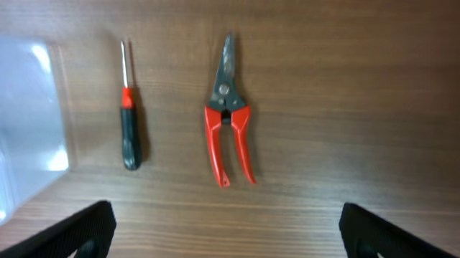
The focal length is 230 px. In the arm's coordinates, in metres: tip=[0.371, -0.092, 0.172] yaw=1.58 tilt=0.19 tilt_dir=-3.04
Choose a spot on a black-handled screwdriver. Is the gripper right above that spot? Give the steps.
Black-handled screwdriver: pixel (131, 150)
Where the gripper would land: (231, 124)
Error right in the image ≈ -0.114 m
Error up in the image ≈ -0.032 m
Image right, in the arm's axes = (cos(yaw), sin(yaw)) = (cos(1.58), sin(1.58)) = (-0.009, 1.000)
Image up, in the arm's axes = (-sin(yaw), cos(yaw)) = (-1.000, -0.009)
Move = error right × image right + error up × image up = -0.114 × (-0.009, 1.000) + (-0.032) × (-1.000, -0.009) = (0.033, -0.114) m
Target = tip + move = (0.371, -0.092) + (0.033, -0.114) = (0.404, -0.206) m
Length of the move = √(0.033² + (-0.114)²) = 0.119 m
Lined up (within 0.02 m)? 0.119 ≥ 0.02, so no
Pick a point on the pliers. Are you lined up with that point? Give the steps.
Pliers: pixel (227, 110)
Where the gripper would land: (231, 124)
Error right in the image ≈ -0.004 m
Error up in the image ≈ 0.015 m
Image right, in the arm's axes = (cos(yaw), sin(yaw)) = (cos(1.58), sin(1.58)) = (-0.009, 1.000)
Image up, in the arm's axes = (-sin(yaw), cos(yaw)) = (-1.000, -0.009)
Move = error right × image right + error up × image up = -0.004 × (-0.009, 1.000) + 0.015 × (-1.000, -0.009) = (-0.015, -0.004) m
Target = tip + move = (0.371, -0.092) + (-0.015, -0.004) = (0.356, -0.096) m
Length of the move = √((-0.015)² + (-0.004)²) = 0.016 m
Lined up (within 0.02 m)? 0.016 < 0.02, so yes
